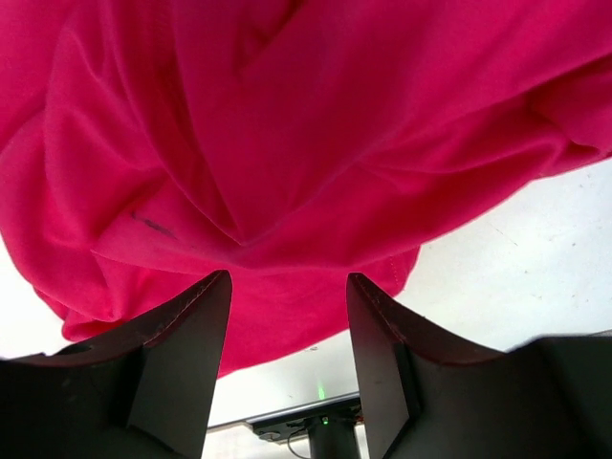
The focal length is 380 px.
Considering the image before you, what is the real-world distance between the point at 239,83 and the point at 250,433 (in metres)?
0.508

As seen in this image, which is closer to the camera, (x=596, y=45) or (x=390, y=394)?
(x=390, y=394)

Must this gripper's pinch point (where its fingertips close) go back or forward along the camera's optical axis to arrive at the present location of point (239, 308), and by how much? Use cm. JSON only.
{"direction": "forward", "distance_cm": 9.0}

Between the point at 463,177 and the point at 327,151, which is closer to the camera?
the point at 327,151

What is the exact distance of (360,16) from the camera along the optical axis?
0.105 meters

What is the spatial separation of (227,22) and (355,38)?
0.038 metres

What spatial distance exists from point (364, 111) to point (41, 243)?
0.559 ft

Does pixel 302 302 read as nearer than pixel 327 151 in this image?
No

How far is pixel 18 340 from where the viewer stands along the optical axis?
28.6 cm

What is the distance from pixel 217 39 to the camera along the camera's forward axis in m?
0.112

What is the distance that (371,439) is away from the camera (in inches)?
4.11

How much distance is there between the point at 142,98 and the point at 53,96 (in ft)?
0.129

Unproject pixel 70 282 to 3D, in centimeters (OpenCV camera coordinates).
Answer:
(-12.8, 2.6, 20.4)

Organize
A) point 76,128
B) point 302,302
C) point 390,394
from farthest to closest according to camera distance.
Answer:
point 302,302, point 76,128, point 390,394

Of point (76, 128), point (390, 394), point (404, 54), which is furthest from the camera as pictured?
point (76, 128)

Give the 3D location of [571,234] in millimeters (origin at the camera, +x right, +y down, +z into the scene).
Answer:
(198, -1, 272)

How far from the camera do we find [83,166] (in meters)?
0.156

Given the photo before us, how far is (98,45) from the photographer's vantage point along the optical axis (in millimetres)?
120

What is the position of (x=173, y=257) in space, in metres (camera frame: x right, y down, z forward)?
(-0.060, 0.010, 0.174)

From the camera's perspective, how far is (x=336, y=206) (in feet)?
0.558

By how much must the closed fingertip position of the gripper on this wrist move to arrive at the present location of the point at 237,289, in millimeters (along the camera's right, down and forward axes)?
(-33, 15, 75)

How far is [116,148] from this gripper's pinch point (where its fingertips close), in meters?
0.088

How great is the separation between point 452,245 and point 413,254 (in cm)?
3.9

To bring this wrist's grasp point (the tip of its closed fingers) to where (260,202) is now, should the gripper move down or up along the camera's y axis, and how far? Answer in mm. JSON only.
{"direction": "up", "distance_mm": 30}

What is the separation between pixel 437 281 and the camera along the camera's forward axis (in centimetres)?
29.6

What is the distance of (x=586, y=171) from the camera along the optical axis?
22.6cm

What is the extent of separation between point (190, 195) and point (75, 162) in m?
0.054
